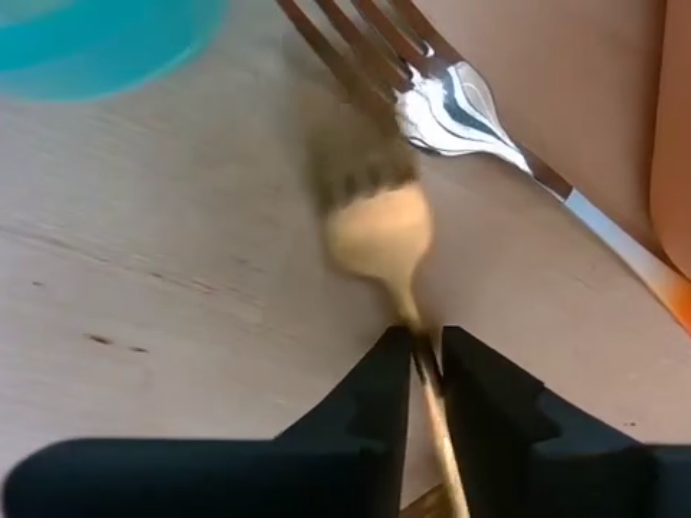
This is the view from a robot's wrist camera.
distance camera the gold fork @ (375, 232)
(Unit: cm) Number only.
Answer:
9.8
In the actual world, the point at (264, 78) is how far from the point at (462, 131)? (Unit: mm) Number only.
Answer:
41
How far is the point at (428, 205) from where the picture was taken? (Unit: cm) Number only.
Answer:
10.1
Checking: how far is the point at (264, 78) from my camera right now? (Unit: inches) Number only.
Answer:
3.5
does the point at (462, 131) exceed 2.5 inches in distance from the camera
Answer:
yes
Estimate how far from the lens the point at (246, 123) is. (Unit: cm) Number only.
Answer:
9.0
